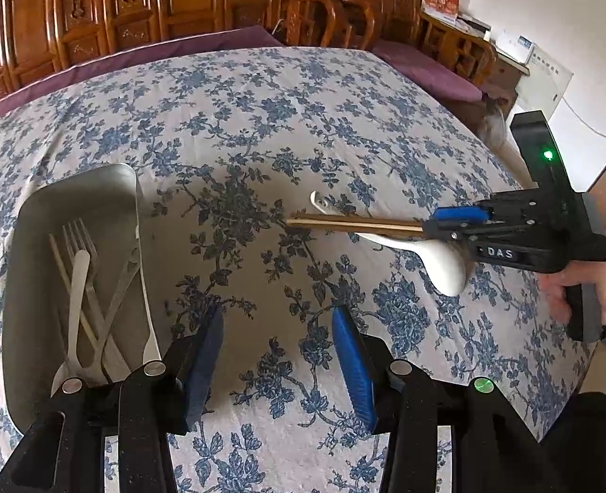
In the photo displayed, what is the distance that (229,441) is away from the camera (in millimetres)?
155

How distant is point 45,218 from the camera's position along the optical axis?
0.190 meters

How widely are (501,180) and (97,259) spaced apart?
1.778 ft

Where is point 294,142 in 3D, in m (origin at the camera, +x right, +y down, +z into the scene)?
(-0.009, -0.125, 0.333)

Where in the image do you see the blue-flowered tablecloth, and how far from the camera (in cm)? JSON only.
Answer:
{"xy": [231, 118], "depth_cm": 34.7}

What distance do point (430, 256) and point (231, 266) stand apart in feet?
0.570

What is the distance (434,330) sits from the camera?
8.81 inches

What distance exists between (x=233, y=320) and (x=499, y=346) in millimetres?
247

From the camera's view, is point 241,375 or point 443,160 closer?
point 241,375

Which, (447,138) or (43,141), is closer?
(43,141)

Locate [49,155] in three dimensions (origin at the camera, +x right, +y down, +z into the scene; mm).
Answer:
(-345, -125, 269)

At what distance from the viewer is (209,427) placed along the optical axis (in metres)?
0.158

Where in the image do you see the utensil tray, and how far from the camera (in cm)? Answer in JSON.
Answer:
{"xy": [43, 202], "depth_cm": 18.1}

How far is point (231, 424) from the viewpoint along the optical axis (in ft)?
0.533

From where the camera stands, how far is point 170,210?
0.820ft

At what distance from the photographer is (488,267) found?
0.274 meters

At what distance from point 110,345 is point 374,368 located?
19.0 cm

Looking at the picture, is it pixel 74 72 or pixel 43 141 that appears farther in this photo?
pixel 74 72

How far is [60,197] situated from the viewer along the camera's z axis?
193mm
